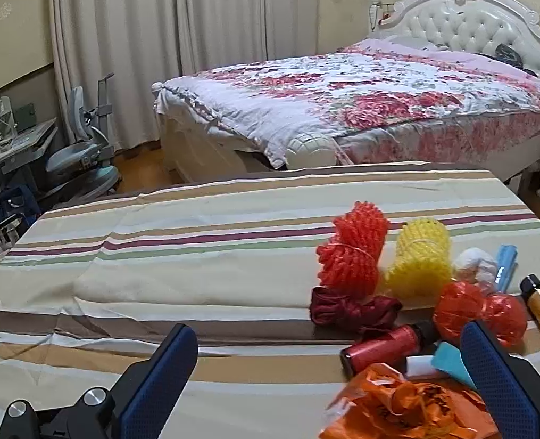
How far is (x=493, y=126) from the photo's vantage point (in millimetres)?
906

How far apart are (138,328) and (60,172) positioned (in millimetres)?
2091

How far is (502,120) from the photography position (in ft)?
3.018

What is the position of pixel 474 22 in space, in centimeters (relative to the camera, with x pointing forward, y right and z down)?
(167.7, 137.0, -145.9)

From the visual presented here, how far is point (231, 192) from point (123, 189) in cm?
202.8

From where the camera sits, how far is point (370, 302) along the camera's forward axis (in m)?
0.232

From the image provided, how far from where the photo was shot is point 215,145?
1.092m

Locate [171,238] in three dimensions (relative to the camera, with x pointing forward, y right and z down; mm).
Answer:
(375, -117, 21)

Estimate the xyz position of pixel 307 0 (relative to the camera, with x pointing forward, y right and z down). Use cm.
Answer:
(275.6, 27.2, -221.3)

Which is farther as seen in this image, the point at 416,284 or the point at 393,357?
the point at 416,284

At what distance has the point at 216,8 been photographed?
2.418 metres

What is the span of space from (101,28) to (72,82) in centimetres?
49.0

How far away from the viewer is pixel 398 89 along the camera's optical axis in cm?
93.5

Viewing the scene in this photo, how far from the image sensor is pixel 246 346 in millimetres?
235

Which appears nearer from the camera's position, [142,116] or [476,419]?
[476,419]

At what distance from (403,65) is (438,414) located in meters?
1.842

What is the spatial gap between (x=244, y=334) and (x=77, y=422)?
0.196 m

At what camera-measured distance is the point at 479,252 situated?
22.5 centimetres

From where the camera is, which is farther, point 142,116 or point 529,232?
point 142,116

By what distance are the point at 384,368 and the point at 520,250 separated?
0.224m

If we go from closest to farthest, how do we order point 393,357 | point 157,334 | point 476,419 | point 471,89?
point 476,419, point 393,357, point 157,334, point 471,89

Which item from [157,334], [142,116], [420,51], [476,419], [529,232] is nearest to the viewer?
[476,419]

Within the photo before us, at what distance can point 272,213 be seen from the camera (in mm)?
389
